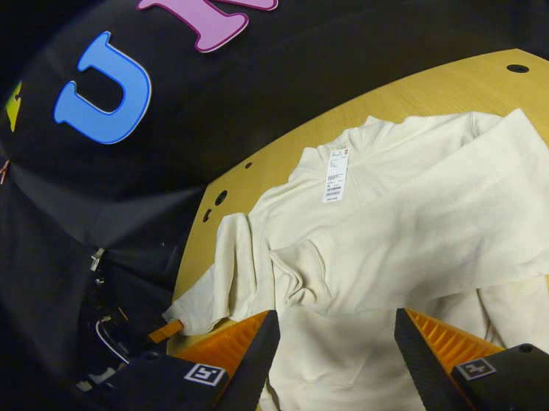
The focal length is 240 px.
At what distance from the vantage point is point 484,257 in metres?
0.138

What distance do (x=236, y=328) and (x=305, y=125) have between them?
58.4 centimetres

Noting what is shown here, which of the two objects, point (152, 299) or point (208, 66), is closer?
point (208, 66)

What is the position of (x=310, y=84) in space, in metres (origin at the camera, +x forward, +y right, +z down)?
(0.486, 0.068, -0.323)

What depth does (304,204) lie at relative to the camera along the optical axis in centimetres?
39.6

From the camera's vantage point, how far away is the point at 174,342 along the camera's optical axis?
1.466 feet

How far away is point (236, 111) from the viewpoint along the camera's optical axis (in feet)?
1.820

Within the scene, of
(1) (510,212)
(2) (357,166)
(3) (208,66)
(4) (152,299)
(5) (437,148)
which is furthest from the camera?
(4) (152,299)

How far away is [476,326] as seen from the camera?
0.373 feet

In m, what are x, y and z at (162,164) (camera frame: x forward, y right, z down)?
(0.688, -0.361, -0.143)

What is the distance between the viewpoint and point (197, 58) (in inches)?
15.84

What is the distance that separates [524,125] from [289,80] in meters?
0.472

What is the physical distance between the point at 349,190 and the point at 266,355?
0.292 m

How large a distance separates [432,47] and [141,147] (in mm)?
810

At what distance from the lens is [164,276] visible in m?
0.828

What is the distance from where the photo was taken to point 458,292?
0.143 metres

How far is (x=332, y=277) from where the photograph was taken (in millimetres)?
269

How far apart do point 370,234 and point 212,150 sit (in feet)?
1.832

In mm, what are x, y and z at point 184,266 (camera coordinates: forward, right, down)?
(611, -259, 186)

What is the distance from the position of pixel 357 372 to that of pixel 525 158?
1.058 ft

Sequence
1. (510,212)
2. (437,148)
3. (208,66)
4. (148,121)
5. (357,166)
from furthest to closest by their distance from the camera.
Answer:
(148,121) > (208,66) > (357,166) > (437,148) > (510,212)

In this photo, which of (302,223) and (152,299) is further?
(152,299)
